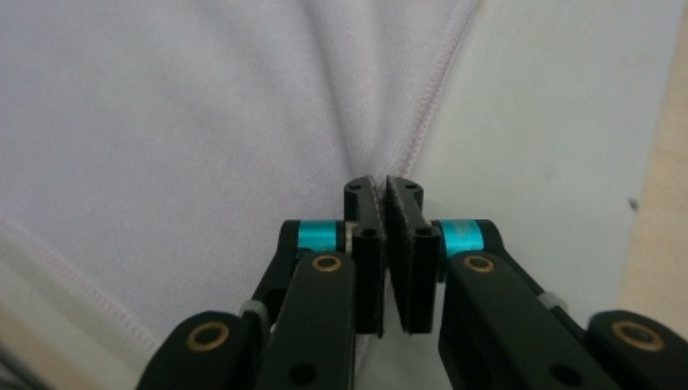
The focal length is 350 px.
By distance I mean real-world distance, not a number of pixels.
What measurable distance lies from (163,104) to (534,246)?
5.94 inches

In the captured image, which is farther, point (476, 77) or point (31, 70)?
point (31, 70)

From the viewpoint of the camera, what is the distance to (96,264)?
11.9 centimetres

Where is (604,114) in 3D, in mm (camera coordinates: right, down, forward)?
(89, -27, 120)

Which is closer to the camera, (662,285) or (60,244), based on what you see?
(662,285)

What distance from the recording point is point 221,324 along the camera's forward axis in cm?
5.6

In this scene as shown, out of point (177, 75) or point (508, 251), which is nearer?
point (508, 251)

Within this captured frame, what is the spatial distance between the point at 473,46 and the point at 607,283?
0.322 feet

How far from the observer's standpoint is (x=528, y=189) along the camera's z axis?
113 millimetres

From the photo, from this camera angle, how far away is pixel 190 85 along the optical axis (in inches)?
5.87

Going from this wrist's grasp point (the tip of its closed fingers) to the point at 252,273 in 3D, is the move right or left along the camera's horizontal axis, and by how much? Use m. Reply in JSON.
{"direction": "left", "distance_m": 0.037}

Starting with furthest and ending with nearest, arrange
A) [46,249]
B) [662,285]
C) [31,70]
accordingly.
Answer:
1. [31,70]
2. [46,249]
3. [662,285]

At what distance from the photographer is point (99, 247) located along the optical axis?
0.122 meters

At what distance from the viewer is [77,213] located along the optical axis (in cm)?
13.2

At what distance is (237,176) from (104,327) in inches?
2.37

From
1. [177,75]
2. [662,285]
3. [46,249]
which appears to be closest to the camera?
[662,285]

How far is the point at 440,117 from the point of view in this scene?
0.131 metres

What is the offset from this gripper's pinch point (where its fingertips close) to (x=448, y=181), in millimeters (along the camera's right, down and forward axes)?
(27, -11, 7)

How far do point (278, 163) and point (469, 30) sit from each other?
0.098 meters

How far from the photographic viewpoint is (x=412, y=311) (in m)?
0.078

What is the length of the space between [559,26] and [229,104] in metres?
0.134

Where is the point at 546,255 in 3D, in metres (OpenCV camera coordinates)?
(0.060, 0.018, 0.104)

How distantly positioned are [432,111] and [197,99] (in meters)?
0.094

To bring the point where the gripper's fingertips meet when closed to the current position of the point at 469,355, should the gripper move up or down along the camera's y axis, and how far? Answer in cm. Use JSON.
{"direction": "down", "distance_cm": 2.2}

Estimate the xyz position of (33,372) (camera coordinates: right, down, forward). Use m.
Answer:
(-0.110, 0.063, 0.124)

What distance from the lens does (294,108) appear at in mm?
129

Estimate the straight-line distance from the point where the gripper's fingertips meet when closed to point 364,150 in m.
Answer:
0.021
